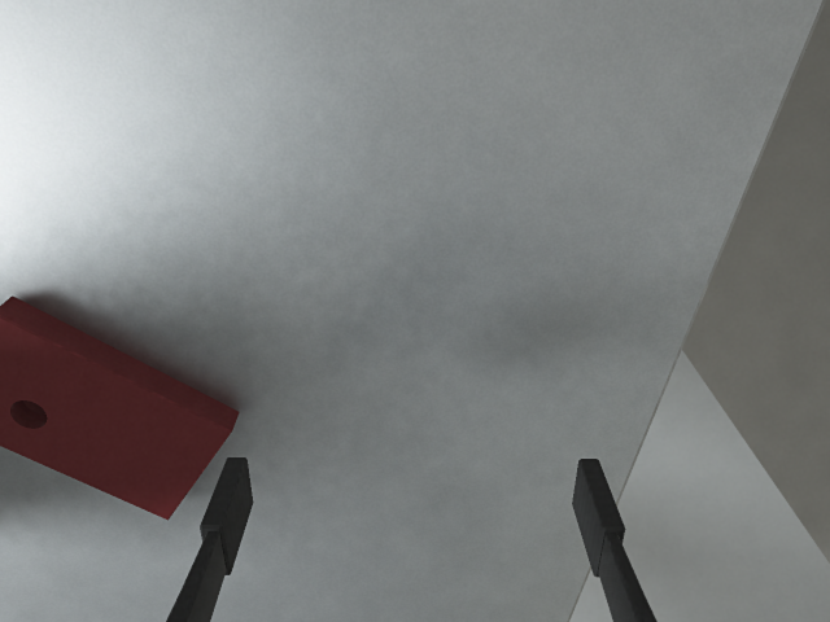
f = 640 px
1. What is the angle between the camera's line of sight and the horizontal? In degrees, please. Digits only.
61
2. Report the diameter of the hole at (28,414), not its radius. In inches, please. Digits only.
0.4
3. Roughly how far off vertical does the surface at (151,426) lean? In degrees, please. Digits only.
90
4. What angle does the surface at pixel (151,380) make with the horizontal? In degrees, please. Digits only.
90
